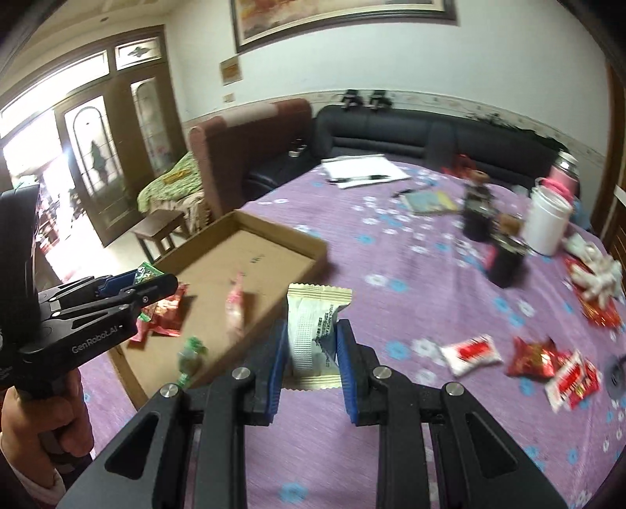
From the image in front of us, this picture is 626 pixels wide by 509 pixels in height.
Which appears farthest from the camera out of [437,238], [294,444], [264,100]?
[264,100]

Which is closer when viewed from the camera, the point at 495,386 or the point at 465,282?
the point at 495,386

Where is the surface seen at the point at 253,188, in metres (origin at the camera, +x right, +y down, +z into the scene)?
(-0.350, -0.451, 1.384)

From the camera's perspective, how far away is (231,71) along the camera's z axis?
175.4cm

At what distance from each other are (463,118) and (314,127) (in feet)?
3.31

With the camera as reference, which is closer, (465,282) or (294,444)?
(294,444)

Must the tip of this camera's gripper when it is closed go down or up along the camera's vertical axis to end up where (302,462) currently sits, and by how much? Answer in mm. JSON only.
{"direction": "down", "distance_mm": 131}

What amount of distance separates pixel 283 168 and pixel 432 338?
4.448 ft

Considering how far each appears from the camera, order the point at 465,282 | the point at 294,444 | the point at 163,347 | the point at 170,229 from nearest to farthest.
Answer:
the point at 294,444 → the point at 163,347 → the point at 465,282 → the point at 170,229

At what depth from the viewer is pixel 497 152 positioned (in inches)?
36.98

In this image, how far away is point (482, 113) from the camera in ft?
3.27

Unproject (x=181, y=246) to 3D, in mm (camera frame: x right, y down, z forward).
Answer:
(-208, -28, 346)

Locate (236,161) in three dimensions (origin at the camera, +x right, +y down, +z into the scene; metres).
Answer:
(-0.451, -0.609, 1.300)

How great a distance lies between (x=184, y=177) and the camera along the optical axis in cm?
194.7

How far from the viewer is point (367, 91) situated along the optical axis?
1.33m

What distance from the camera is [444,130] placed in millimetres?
1070

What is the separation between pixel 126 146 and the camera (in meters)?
2.01

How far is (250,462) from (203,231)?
0.34m

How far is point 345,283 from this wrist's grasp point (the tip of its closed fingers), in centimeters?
18.3

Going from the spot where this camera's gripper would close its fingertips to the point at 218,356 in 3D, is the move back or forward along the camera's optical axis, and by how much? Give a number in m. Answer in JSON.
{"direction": "forward", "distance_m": 0.071}

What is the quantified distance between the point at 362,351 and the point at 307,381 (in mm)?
34

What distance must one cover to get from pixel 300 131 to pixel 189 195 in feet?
3.22

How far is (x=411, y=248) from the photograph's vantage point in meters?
0.34

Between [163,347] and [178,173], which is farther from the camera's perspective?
[178,173]

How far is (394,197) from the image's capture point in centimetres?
47.6

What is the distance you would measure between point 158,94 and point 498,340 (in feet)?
11.99

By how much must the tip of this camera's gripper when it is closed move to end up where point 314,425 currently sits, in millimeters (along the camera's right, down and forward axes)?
(1, 107, 48)
